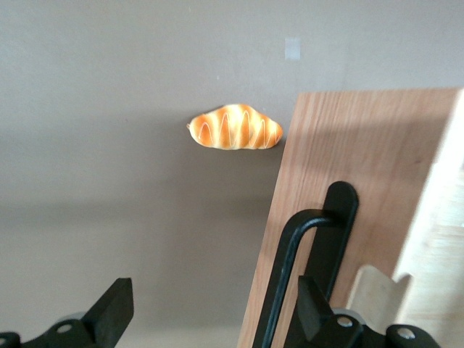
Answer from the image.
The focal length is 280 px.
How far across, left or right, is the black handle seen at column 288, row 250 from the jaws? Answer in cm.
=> right by 4.5
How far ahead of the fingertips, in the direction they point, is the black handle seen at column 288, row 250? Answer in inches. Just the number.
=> 0.3
